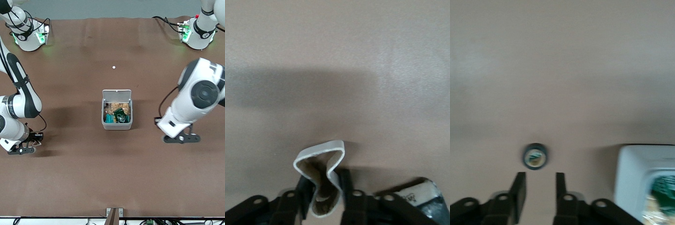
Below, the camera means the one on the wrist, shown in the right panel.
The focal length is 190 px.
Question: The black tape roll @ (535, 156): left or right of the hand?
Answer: Left for the black tape roll @ (535, 156).

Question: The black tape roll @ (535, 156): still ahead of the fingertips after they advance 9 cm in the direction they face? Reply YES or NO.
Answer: YES

